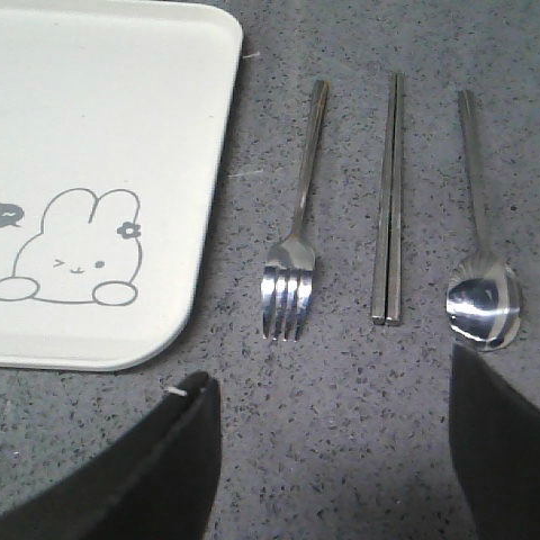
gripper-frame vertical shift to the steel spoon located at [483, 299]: down 1.7in
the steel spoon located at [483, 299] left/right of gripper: right
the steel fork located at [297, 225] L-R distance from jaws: left 0.8in
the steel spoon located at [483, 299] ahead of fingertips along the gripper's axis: 5.8in
